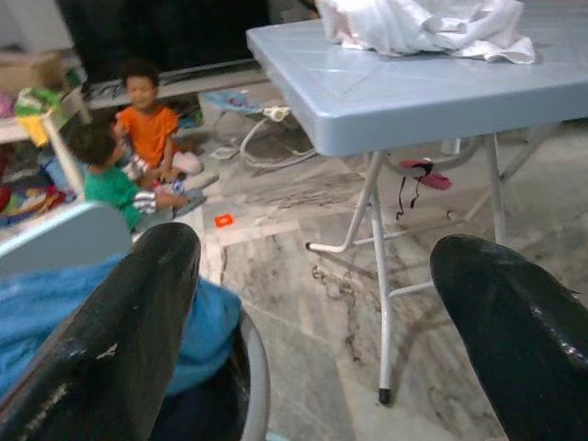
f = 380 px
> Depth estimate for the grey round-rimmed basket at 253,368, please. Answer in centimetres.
29.9
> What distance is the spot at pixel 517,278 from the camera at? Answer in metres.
0.072
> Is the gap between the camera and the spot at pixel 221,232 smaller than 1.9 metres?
Yes
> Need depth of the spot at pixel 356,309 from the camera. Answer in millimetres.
1089
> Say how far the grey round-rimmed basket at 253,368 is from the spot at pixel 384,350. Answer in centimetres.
67.8
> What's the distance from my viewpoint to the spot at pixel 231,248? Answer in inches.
53.5
